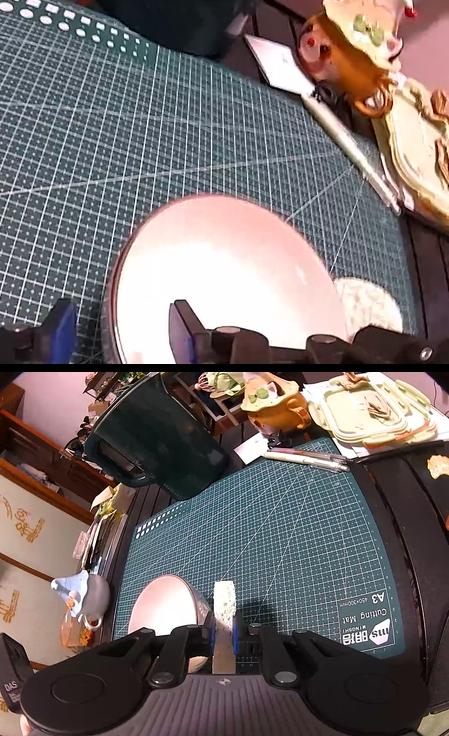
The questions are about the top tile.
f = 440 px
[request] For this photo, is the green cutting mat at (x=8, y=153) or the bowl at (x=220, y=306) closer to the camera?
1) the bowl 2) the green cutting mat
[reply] 1)
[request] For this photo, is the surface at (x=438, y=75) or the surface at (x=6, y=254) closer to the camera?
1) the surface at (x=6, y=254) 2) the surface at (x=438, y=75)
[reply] 1)
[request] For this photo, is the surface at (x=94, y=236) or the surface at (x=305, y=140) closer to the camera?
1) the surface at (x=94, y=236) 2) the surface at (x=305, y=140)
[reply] 1)
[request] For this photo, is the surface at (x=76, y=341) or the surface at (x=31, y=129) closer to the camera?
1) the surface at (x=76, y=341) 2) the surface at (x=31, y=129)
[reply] 1)
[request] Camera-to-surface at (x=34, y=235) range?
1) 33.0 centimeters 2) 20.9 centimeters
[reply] 2)
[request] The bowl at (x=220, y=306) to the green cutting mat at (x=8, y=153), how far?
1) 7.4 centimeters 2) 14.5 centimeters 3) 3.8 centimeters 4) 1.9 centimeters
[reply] 2)
